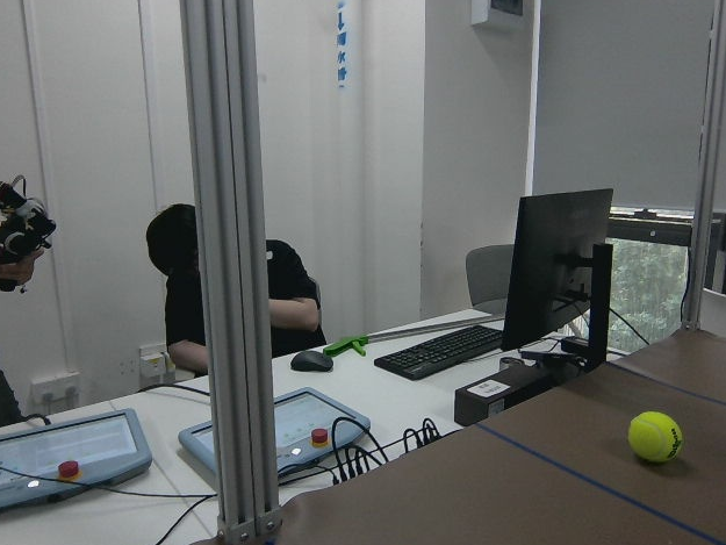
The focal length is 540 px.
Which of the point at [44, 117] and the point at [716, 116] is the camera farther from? The point at [44, 117]
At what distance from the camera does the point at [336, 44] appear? 268 centimetres
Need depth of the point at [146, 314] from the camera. 242 centimetres
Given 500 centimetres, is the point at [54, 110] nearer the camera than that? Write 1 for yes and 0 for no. 1
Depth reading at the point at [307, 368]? 134 centimetres
